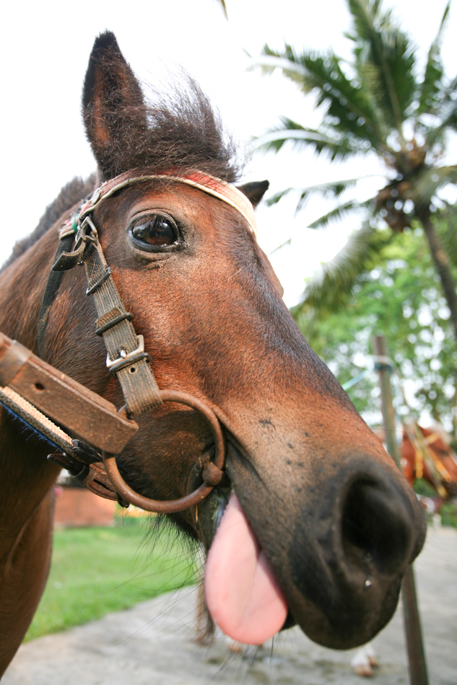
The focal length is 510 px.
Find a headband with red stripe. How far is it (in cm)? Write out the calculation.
Pixel: (188, 179)
Opposite edges: (66, 221), (241, 192)
Size in the image = √((241 − 66)² + (221 − 192)²) = 177 px
True size ≈ 21.5 cm
Distance from the camera = focal length × true size / size in the image = 510 × 21.5 / 177 = 61.9 cm
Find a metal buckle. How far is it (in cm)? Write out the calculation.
Pixel: (128, 357)
Opposite edges: (107, 368), (144, 348)
Size in the image = √((144 − 107)² + (368 − 348)²) = 42 px
True size ≈ 4.1 cm
Distance from the camera = focal length × true size / size in the image = 510 × 4.1 / 42 = 49.8 cm
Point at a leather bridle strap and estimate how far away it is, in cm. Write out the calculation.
Pixel: (118, 330)
Opposite edges: (82, 223), (146, 411)
Size in the image = √((146 − 82)² + (411 − 223)²) = 199 px
True size ≈ 20.0 cm
Distance from the camera = focal length × true size / size in the image = 510 × 20.0 / 199 = 51.3 cm
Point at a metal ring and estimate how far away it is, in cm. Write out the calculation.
Pixel: (183, 500)
Opposite edges: (135, 505), (213, 412)
Size in the image = √((213 − 135)² + (505 − 412)²) = 121 px
True size ≈ 11.0 cm
Distance from the camera = focal length × true size / size in the image = 510 × 11.0 / 121 = 46.4 cm
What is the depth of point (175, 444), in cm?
50.0
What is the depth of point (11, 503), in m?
0.66
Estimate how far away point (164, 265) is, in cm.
55.3
